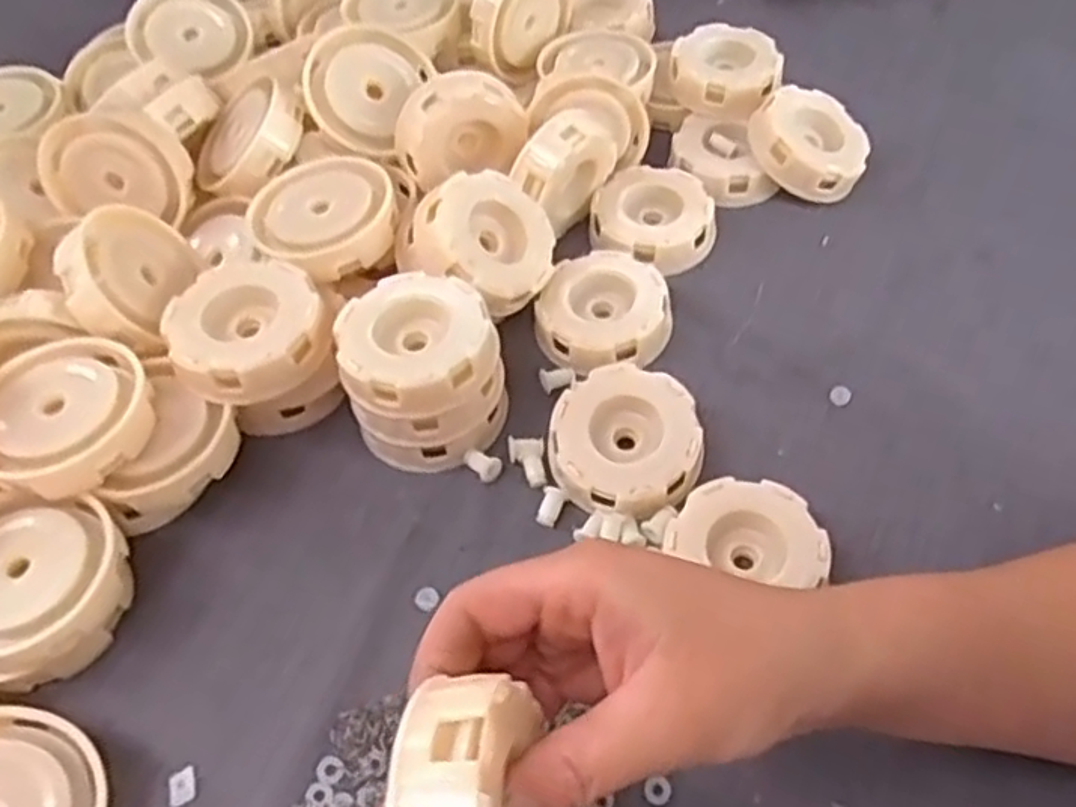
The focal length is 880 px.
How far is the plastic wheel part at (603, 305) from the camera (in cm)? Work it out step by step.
Edge pixels: (534, 312), (672, 312)
Physical size ≈ 6.7 cm
Size in pixels = 672 - 534 = 138 px
Distance = focal length × physical size / size in pixels = 880 × 6.7 / 138 = 42.7 cm
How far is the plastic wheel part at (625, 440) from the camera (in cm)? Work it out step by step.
Edge pixels: (546, 440), (704, 440)
Physical size ≈ 6.9 cm
Size in pixels = 704 - 546 = 158 px
Distance = focal length × physical size / size in pixels = 880 × 6.9 / 158 = 38.4 cm
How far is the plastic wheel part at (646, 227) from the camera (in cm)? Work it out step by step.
Edge pixels: (590, 220), (716, 220)
Physical size ≈ 6.8 cm
Size in pixels = 716 - 590 = 126 px
Distance = focal length × physical size / size in pixels = 880 × 6.8 / 126 = 47.5 cm
